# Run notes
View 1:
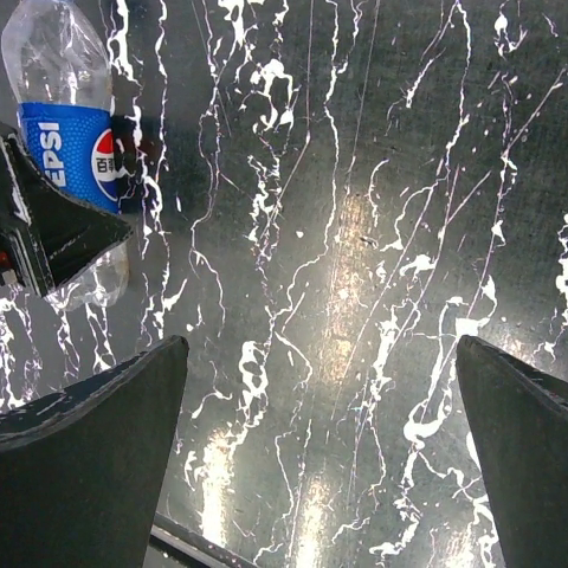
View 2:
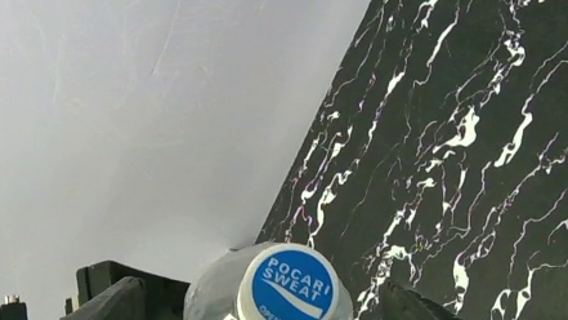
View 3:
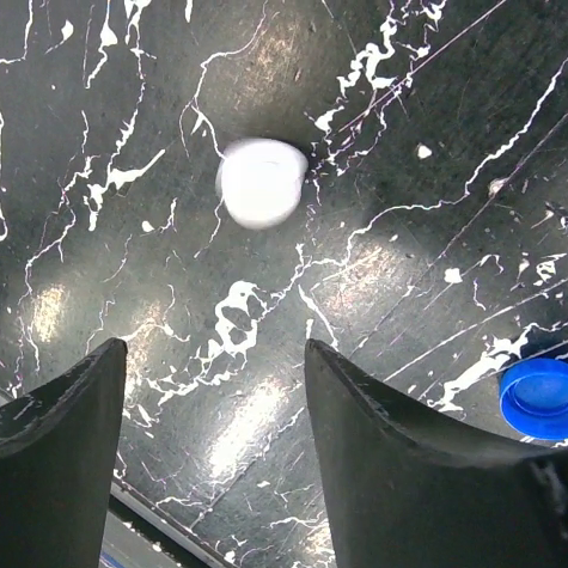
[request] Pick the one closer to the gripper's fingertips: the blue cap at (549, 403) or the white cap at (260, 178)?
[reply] white cap
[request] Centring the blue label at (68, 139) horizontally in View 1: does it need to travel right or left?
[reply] right
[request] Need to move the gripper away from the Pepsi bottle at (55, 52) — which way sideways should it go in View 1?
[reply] right
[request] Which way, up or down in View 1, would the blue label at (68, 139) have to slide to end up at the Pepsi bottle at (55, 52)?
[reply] up
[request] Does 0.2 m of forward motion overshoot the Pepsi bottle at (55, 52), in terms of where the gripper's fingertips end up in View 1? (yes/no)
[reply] No
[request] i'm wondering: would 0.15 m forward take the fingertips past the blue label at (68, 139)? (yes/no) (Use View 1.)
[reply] No
